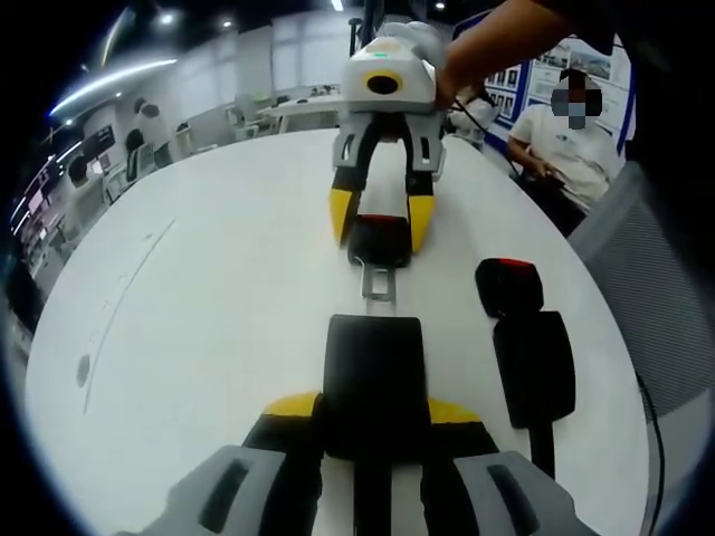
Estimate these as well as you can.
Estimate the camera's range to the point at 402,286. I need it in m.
0.181 m.
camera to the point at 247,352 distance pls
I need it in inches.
5.5 in.
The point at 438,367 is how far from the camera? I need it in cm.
13.7 cm.
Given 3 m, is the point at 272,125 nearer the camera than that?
Yes.
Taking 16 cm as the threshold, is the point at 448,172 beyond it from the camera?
Yes.
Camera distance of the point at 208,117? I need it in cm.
151.0 cm.
